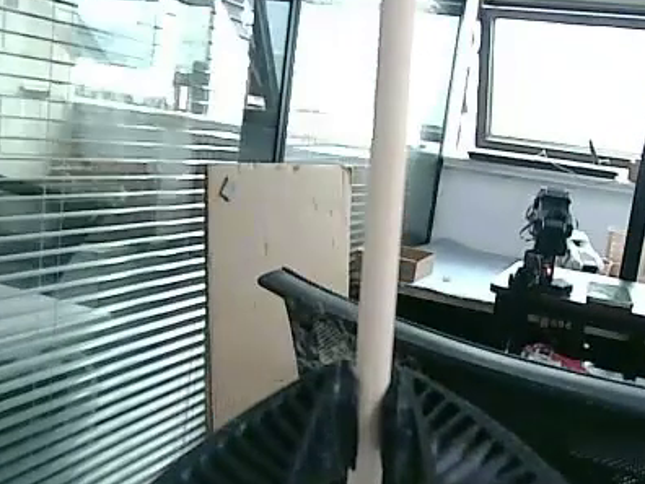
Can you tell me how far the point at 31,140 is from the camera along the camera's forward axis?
0.856 meters

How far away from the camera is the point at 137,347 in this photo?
997 millimetres

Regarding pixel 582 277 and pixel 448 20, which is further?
pixel 448 20

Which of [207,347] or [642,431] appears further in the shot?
[207,347]

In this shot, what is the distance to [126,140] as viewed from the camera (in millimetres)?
969

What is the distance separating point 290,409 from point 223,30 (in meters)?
1.038

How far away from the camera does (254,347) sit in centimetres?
113.8

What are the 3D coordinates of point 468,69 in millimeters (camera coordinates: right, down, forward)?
(394, -468, 1973)

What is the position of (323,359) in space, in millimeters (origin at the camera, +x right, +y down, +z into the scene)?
(1, 104, 648)

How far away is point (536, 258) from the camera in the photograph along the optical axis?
3.501ft

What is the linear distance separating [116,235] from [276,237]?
0.898 ft

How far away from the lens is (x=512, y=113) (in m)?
2.005

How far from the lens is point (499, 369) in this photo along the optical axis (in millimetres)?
489

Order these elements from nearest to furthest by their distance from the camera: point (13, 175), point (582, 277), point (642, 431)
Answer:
point (642, 431) < point (13, 175) < point (582, 277)

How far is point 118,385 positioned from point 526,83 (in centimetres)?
143.5

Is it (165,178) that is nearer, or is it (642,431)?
(642,431)

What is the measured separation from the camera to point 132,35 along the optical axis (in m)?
0.954

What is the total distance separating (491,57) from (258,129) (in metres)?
1.046

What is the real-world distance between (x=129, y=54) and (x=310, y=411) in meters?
0.908

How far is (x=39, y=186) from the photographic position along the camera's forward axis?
2.853 feet

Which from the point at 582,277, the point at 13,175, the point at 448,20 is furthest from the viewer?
the point at 448,20

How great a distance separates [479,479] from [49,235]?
0.855 m

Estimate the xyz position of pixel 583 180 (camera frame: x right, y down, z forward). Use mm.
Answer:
(647, -155, 1773)
